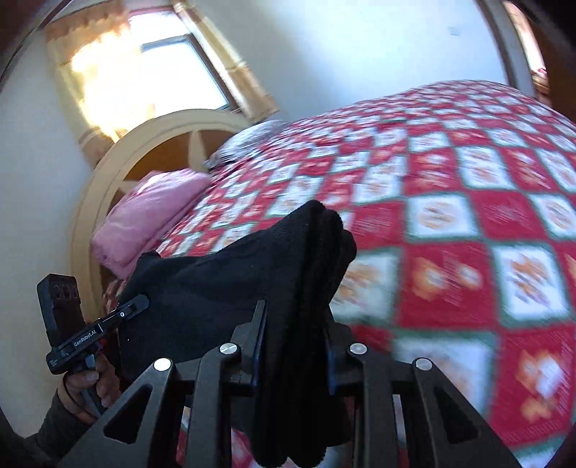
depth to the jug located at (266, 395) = not in the image
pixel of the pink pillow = (151, 216)
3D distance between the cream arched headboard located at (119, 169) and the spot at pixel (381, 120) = 125.3 centimetres
